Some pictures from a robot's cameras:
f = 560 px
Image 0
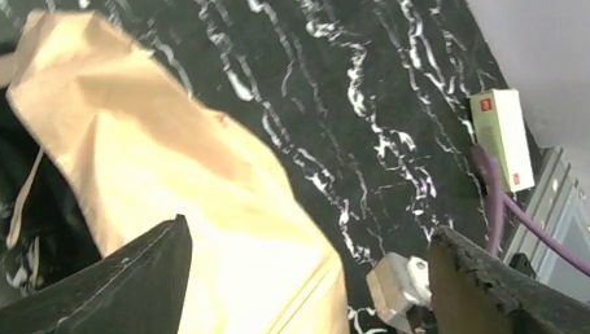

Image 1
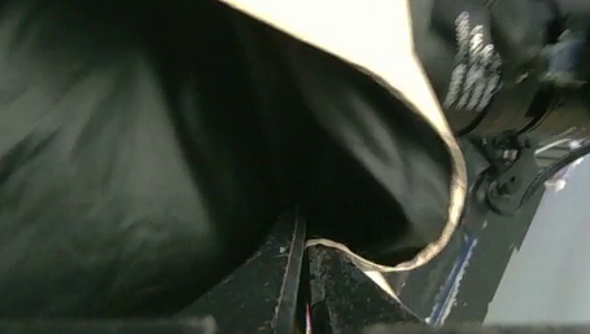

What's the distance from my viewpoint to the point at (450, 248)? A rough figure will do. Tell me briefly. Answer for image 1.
Close to 359 millimetres.
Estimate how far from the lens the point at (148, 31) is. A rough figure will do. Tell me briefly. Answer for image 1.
147 millimetres or so.
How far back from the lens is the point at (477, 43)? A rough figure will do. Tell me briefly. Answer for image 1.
About 174 millimetres.
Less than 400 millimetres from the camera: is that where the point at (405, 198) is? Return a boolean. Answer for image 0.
false
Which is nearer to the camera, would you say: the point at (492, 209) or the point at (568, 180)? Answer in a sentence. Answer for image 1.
The point at (492, 209) sits closer.
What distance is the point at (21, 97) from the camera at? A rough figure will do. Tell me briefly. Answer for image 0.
232 millimetres or so.
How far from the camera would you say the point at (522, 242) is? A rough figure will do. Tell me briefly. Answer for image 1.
427 millimetres.
